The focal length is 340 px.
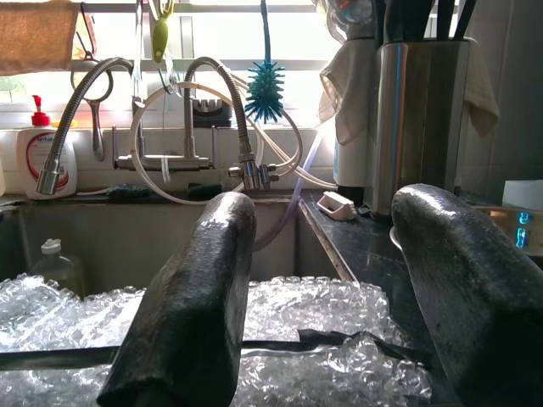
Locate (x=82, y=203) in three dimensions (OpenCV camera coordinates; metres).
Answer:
(-0.348, 0.012, 0.612)

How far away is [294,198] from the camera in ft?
1.971

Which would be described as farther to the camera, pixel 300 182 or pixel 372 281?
pixel 300 182

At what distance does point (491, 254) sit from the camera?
0.201 ft

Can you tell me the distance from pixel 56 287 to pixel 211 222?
0.677 feet

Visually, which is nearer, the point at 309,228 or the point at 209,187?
the point at 309,228

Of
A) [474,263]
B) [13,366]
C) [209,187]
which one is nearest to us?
[474,263]

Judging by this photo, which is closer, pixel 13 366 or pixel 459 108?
pixel 13 366

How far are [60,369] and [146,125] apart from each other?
0.559m

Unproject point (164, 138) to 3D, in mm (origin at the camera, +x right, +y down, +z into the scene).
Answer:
(-210, -117, 658)

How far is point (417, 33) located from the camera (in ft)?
1.418

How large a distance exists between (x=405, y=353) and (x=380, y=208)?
0.975ft

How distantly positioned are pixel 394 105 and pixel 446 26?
0.439ft

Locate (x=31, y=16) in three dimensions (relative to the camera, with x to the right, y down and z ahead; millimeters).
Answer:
(-441, -336, 609)

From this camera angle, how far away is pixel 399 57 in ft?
1.371

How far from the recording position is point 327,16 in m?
0.540

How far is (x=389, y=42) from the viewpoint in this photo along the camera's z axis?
0.421 metres

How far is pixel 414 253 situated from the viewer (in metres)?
0.088

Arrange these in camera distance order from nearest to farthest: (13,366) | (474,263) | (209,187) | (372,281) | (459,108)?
1. (474,263)
2. (13,366)
3. (372,281)
4. (459,108)
5. (209,187)

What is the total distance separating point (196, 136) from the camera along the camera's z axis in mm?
637

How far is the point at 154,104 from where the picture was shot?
62.9 centimetres

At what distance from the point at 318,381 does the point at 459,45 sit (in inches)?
16.77

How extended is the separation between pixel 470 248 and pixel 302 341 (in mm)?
126
